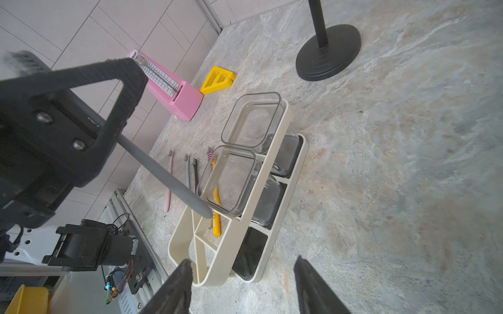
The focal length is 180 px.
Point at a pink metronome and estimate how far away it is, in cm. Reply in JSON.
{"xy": [187, 100], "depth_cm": 53.5}
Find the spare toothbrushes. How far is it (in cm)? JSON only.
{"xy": [187, 165], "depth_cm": 47.1}
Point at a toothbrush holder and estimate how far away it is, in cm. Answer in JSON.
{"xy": [218, 258], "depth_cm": 18.4}
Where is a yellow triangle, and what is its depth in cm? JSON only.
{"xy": [218, 80], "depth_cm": 53.6}
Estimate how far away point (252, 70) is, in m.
0.485
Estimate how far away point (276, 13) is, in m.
0.534
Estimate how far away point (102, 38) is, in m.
0.534
